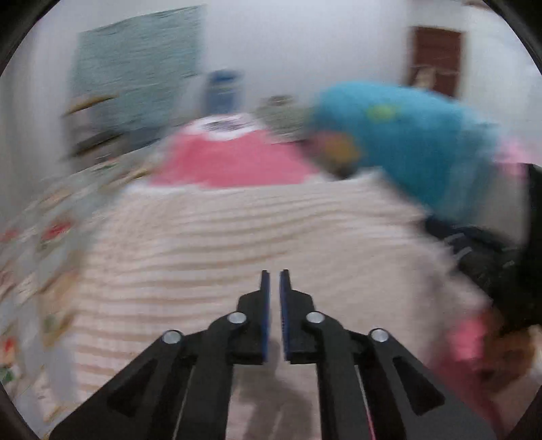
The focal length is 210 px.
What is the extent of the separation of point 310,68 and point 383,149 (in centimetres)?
177.9

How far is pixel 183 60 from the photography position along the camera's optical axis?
1.24 metres

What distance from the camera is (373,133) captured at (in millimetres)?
303

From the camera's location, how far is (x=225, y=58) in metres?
1.33

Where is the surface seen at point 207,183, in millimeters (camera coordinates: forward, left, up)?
(333, 106, 65)

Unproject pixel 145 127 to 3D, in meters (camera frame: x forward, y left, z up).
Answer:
(1.494, 1.141, 0.867)

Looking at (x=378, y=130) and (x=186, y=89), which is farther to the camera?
(x=186, y=89)

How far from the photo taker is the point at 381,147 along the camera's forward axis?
11.71 inches

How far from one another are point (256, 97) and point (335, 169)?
1.62m

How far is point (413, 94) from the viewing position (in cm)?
26.6

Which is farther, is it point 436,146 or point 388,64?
point 388,64

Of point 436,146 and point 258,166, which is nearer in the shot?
point 436,146

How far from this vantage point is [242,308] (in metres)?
0.09

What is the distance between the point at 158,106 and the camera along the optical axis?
1428mm

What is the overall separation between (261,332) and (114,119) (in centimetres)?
205.5

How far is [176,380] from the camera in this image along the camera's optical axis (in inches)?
1.91

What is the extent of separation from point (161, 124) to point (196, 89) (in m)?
0.44
